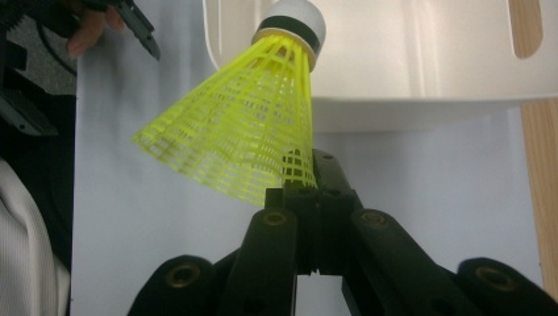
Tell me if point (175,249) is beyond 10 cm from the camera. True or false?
True.
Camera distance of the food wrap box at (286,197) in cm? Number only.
Not found.
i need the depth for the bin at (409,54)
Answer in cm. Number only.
32.6
